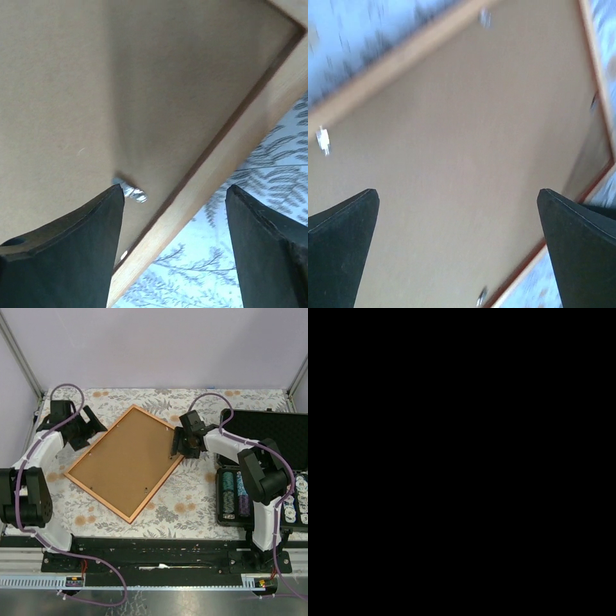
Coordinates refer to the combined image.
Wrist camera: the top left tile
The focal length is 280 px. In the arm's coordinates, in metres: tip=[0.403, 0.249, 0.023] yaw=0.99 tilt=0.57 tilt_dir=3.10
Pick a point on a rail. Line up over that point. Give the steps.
Rail: at (260, 110)
Where the gripper would land: (182, 178)
Offset right in the image ~ 0.040 m
Offset up in the image ~ 0.043 m
Image right, in the arm's axes = (cos(yaw), sin(yaw)) = (cos(0.99), sin(0.99)) = (0.549, 0.836)
Image up, in the arm's axes = (-sin(yaw), cos(yaw)) = (-0.836, 0.549)
Move = offset right * image right + offset up * image up = 0.040 * (0.549, 0.836) + 0.043 * (-0.836, 0.549) = (-0.014, 0.057) m
Target = tip + move = (0.403, 0.249) + (-0.014, 0.057) = (0.389, 0.306) m
Distance to move = sqrt((-0.014)**2 + 0.057**2) = 0.059 m
Lined up before the move (within 0.02 m)? 0.059 >= 0.02, so no
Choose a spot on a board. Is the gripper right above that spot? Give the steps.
Board: at (16, 96)
Where the gripper would land: (182, 178)
Offset right in the image ~ -0.109 m
Offset up in the image ~ 0.043 m
Image right, in the arm's axes = (cos(yaw), sin(yaw)) = (cos(0.99), sin(0.99)) = (0.549, 0.836)
Image up, in the arm's axes = (-sin(yaw), cos(yaw)) = (-0.836, 0.549)
Move = offset right * image right + offset up * image up = -0.109 * (0.549, 0.836) + 0.043 * (-0.836, 0.549) = (-0.096, -0.068) m
Target = tip + move = (0.403, 0.249) + (-0.096, -0.068) = (0.307, 0.181) m
Distance to move = sqrt((-0.096)**2 + (-0.068)**2) = 0.118 m
Lined up (within 0.02 m)? 0.118 >= 0.02, so no
